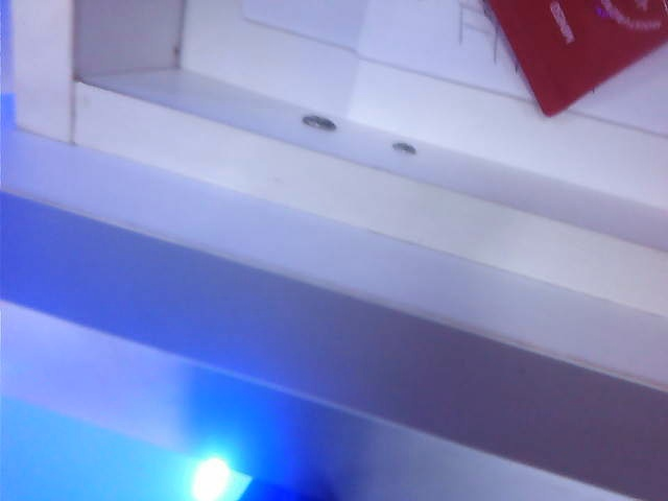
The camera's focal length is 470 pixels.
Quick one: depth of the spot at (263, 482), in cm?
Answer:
8.0 centimeters
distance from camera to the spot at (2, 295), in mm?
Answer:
82 millimeters
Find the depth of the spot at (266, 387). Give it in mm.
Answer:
81 millimeters
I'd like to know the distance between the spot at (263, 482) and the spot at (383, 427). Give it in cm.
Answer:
2.2 centimeters
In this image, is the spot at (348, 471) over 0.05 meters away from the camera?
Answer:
yes
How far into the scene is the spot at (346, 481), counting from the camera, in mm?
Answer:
80 millimeters
